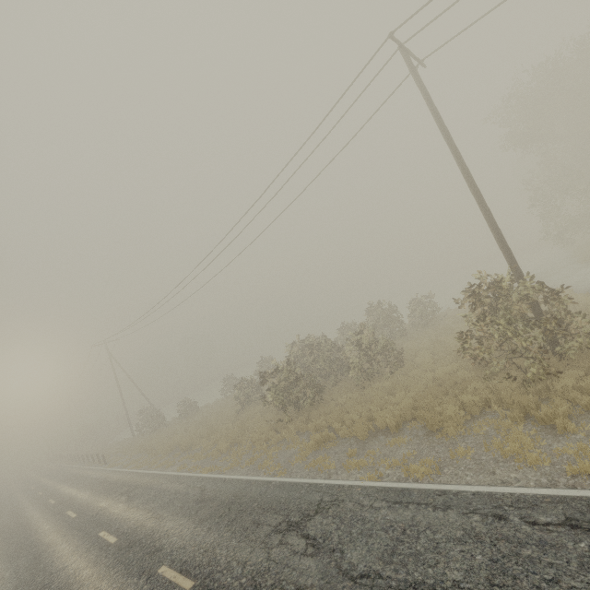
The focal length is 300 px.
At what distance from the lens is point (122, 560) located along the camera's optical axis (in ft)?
28.8

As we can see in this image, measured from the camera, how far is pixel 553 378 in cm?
848

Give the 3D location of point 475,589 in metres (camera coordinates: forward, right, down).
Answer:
(4.07, 2.49, 4.07)

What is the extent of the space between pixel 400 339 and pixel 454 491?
1580cm

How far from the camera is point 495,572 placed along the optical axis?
4176mm

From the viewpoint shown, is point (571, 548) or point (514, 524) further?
point (514, 524)

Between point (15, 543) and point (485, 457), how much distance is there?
2217 centimetres

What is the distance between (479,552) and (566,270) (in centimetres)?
2698

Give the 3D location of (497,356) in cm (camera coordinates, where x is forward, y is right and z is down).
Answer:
(1142, 783, 237)

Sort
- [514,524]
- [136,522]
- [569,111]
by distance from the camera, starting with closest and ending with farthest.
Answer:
[514,524]
[136,522]
[569,111]

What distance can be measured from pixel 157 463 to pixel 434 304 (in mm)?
22555

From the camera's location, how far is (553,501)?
4922mm

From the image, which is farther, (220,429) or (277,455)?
(220,429)

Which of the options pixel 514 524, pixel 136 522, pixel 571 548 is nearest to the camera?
pixel 571 548

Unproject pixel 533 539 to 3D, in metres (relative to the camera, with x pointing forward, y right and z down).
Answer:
(4.42, 3.57, 3.67)

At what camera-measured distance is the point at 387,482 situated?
23.7ft

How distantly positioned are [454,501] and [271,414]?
13.1 meters

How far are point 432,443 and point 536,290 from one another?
5668mm

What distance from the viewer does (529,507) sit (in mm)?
4980

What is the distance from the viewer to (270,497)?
8781mm

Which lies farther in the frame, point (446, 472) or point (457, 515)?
point (446, 472)

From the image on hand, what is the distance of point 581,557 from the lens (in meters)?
3.94
